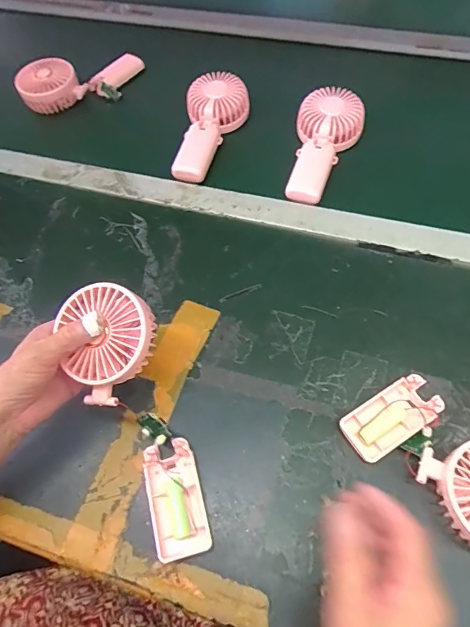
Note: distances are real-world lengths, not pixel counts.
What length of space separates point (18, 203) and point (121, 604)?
1.636 ft

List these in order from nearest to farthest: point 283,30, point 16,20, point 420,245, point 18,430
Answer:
point 18,430
point 420,245
point 283,30
point 16,20

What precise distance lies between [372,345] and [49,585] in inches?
15.01

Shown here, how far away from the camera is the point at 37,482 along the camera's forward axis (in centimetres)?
41.3

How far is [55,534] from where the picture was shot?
1.246 ft

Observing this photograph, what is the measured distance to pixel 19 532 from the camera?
1.256 feet

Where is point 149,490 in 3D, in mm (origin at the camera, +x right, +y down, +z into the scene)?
(-76, 157, 388)

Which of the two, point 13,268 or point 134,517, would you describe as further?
point 13,268

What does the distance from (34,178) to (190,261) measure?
0.275m

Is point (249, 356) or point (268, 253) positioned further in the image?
point (268, 253)

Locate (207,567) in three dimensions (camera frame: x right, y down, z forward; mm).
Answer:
(-23, 210, 362)

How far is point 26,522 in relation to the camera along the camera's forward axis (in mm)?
387

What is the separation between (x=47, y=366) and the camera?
350 mm

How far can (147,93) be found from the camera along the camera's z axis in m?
0.763

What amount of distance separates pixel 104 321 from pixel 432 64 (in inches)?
28.01

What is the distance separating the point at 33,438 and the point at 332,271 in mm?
363

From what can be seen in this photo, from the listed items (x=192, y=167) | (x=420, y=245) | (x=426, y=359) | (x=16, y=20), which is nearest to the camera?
(x=426, y=359)

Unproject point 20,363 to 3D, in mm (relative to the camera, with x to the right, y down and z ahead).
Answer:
(-172, 40, 343)

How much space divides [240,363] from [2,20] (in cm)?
88.3

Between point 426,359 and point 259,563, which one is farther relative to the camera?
point 426,359

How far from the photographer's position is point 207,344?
18.27 inches

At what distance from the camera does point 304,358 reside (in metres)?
0.453

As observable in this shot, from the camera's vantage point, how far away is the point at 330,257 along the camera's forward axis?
50.8 centimetres
